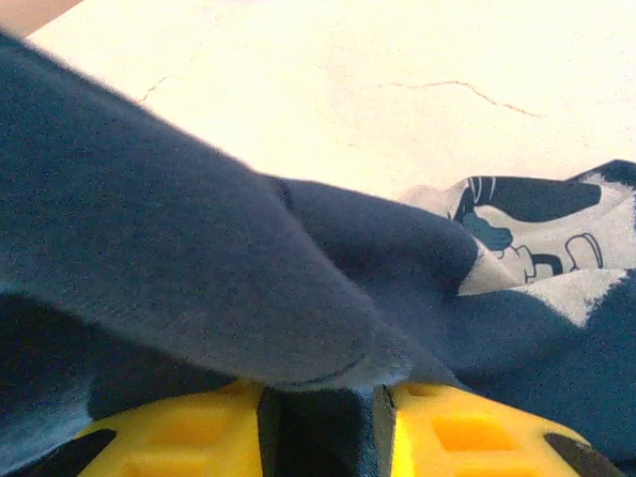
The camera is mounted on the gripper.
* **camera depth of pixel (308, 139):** 0.345 metres
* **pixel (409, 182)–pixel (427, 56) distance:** 0.130 metres
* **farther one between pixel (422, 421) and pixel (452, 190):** Pixel (452, 190)
